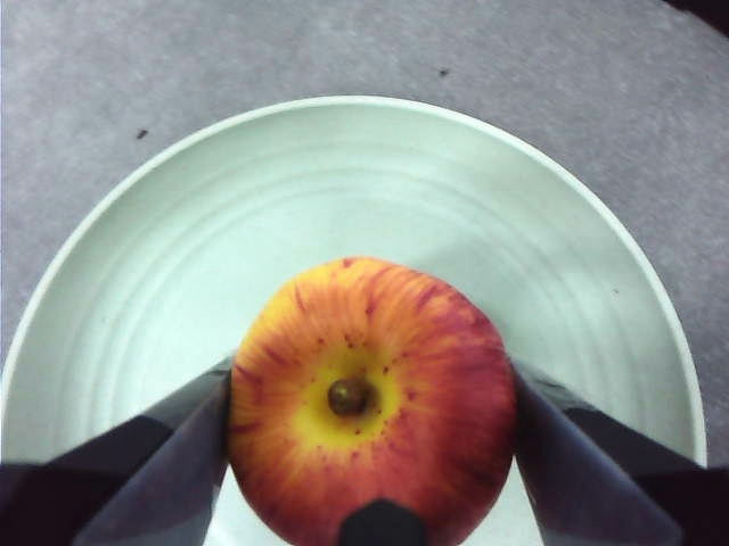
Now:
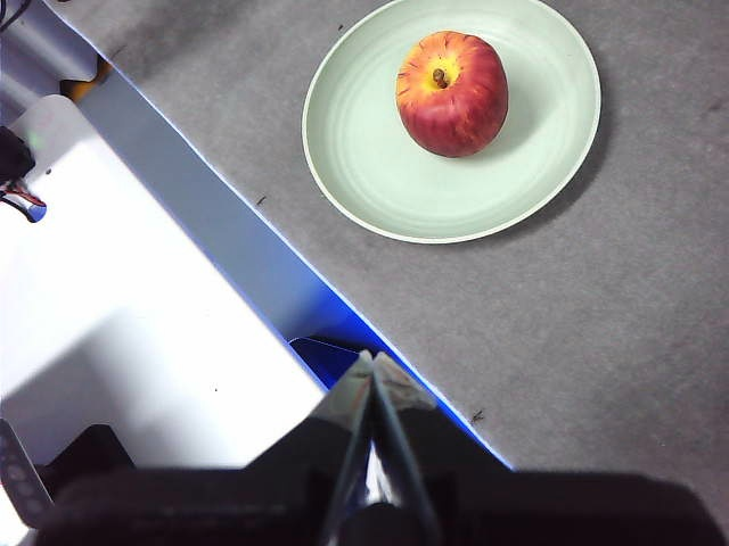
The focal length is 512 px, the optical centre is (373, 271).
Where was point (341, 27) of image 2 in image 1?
[141, 138]
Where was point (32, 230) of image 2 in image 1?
out of view
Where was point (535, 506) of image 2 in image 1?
on the gripper
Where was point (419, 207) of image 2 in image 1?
out of view
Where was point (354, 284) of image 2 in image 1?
out of view
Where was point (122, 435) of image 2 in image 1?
out of view
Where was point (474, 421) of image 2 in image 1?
out of view
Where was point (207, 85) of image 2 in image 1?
out of view
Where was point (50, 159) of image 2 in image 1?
out of view
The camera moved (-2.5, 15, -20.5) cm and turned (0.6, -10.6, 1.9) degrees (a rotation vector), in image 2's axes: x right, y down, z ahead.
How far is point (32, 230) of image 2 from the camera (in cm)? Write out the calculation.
Match in image 1: out of view, so can't triangulate
Depth ≈ 44.7 cm
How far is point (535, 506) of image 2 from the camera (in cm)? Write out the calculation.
Match in image 1: it moves with the camera, so can't triangulate
Depth ≈ 5.4 cm
